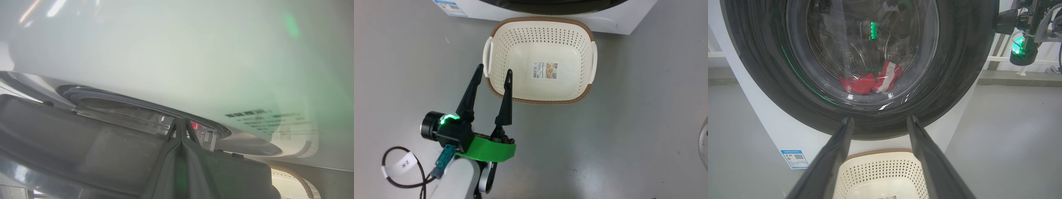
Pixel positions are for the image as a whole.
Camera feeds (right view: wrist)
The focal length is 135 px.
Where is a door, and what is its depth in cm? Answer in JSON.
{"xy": [956, 69], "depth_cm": 28.8}
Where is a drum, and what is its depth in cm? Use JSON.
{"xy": [851, 61], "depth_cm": 37.6}
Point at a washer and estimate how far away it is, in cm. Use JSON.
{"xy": [777, 129], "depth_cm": 38.0}
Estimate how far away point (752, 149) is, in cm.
59.4
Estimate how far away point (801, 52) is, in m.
0.29
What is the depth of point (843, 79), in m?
0.39
